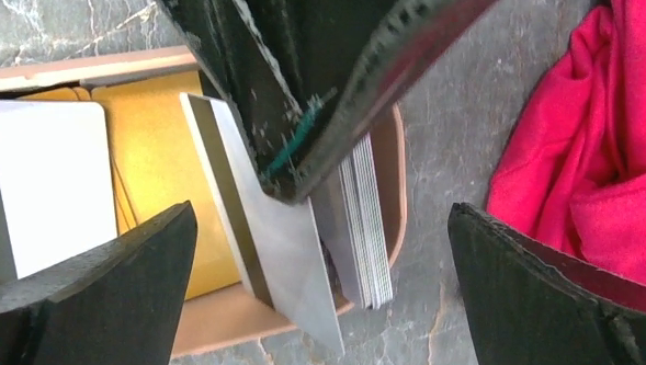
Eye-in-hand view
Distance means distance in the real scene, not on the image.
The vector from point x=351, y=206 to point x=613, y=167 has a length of 14.3 centimetres.
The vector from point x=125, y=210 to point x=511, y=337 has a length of 13.1 centimetres.
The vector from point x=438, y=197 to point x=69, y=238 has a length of 15.6 centimetres.
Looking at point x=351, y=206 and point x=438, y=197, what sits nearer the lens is point x=351, y=206.
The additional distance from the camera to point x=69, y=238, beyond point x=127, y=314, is 6.5 centimetres.
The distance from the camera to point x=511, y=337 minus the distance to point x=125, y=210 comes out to -6.8 centimetres.
